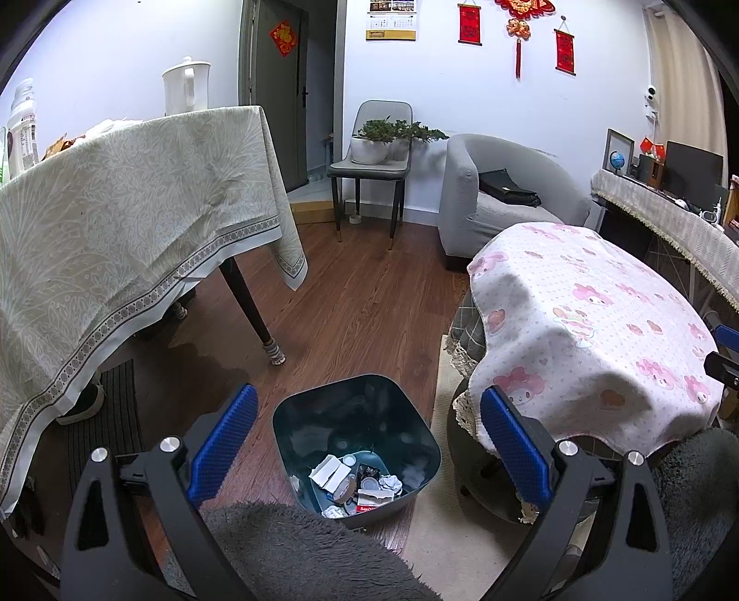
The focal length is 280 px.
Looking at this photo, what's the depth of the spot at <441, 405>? 75 centimeters
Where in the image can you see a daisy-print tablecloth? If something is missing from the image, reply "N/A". N/A
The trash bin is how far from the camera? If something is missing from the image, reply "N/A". 59 centimeters
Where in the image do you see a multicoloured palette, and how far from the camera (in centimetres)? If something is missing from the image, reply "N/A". N/A
